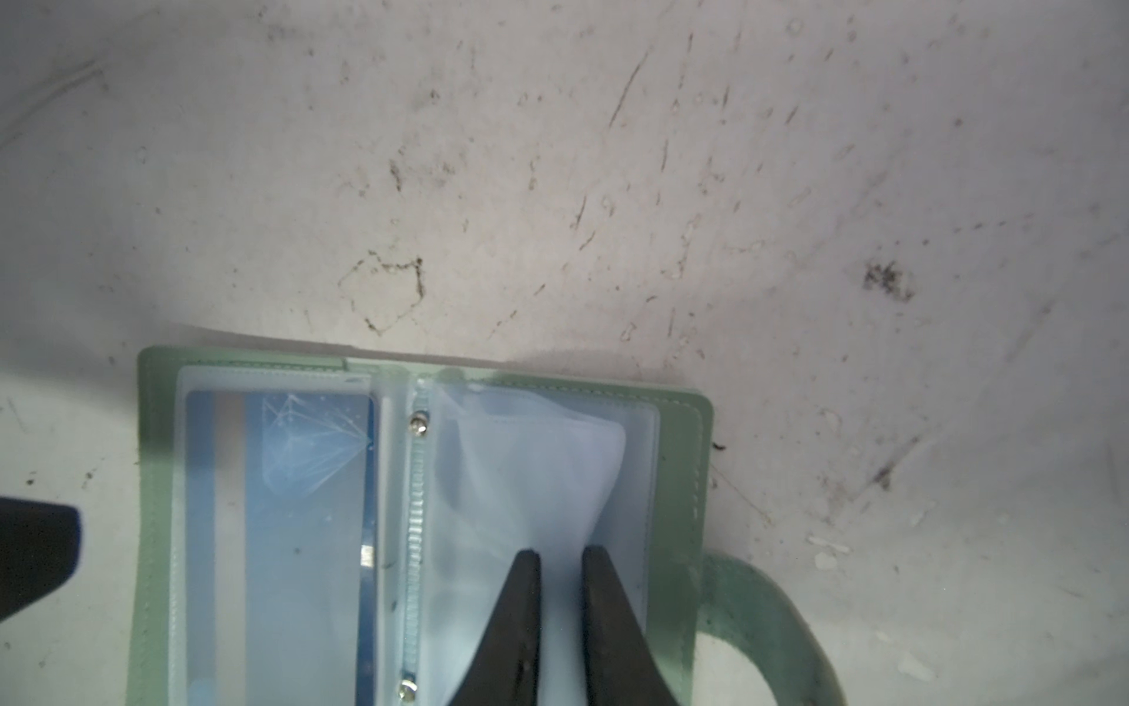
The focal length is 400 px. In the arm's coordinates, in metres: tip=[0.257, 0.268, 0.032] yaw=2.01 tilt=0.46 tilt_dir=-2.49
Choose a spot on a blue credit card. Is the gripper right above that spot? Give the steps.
Blue credit card: pixel (292, 519)
Where the gripper would land: (562, 559)
Offset right in the picture ≈ -0.080 m
Offset up in the picture ≈ 0.002 m
Picture right, in the arm's axes = (cos(yaw), sin(yaw)) = (cos(2.01), sin(2.01)) = (-0.425, 0.905)
Picture up, in the arm's axes = (-sin(yaw), cos(yaw)) = (-0.905, -0.425)
Move = offset right * picture right + offset up * picture up = -0.080 * (-0.425, 0.905) + 0.002 * (-0.905, -0.425) = (0.032, -0.073) m
Target = tip + move = (0.257, 0.268) + (0.032, -0.073) = (0.289, 0.195) m
Distance to move = sqrt(0.032^2 + (-0.073)^2) = 0.080 m
Lined up (within 0.02 m)? 0.080 >= 0.02, so no
